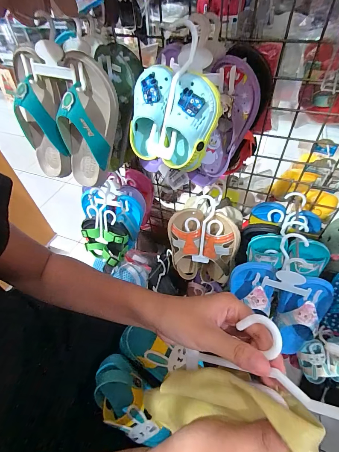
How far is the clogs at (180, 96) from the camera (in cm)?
32.9
